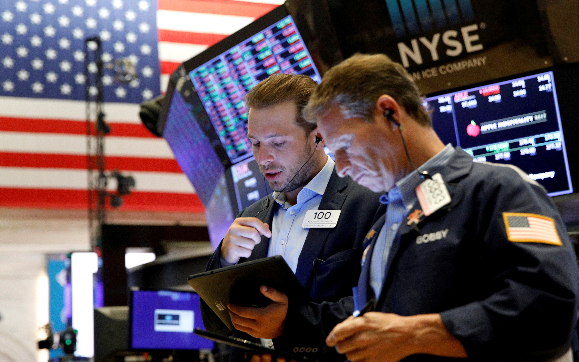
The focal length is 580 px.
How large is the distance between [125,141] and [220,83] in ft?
19.6

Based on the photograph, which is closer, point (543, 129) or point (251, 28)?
point (543, 129)

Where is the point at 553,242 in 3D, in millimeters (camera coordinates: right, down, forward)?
(515, 119, 1134)

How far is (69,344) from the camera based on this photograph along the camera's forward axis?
19.3ft

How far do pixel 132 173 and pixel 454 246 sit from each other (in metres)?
8.66

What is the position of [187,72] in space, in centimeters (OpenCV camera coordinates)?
(-71, -75, 401)

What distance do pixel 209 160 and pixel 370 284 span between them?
116 inches

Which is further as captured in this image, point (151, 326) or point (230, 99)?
point (151, 326)

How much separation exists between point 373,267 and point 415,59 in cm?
194

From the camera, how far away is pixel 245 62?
366cm

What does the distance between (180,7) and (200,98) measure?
491 cm

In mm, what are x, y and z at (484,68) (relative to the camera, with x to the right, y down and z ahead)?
(988, -568, 2945)

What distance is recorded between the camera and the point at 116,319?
4.99 m

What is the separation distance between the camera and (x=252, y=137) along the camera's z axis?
202cm

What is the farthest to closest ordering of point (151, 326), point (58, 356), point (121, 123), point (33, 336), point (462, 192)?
point (33, 336) → point (121, 123) → point (58, 356) → point (151, 326) → point (462, 192)

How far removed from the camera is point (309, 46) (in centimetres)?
331

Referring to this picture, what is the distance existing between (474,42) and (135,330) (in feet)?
10.6

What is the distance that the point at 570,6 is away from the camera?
2.76m

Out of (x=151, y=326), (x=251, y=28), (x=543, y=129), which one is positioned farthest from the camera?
(x=151, y=326)

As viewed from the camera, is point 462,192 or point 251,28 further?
point 251,28

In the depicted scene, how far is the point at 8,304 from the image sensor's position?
1114 centimetres

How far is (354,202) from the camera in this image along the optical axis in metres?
1.83

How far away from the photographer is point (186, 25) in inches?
341
